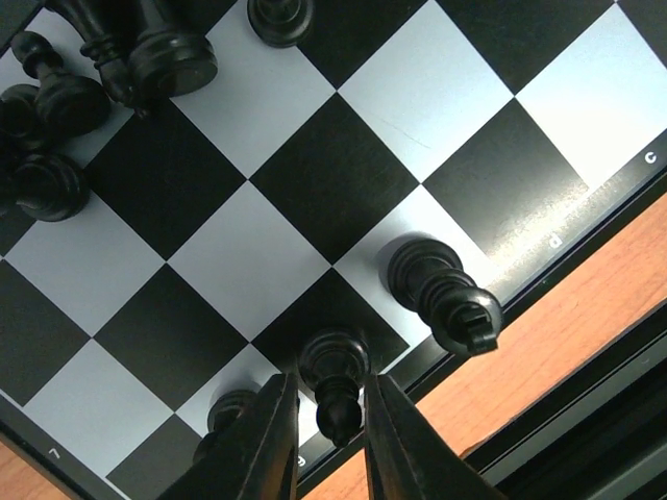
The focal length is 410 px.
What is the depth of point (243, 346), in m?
0.113
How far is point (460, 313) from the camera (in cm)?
6.9
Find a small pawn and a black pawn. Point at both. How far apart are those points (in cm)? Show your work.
Small pawn: pixel (47, 184), depth: about 9.5 cm
Black pawn: pixel (281, 21), depth: about 9.0 cm
Offset in the image plane: about 6.6 cm
Depth offset = 9.5 - 9.0 = 0.5 cm
Distance = sqrt(offset in the image plane^2 + depth offset^2) = sqrt(6.6^2 + 0.5^2) = 6.6 cm
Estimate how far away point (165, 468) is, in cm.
12.0
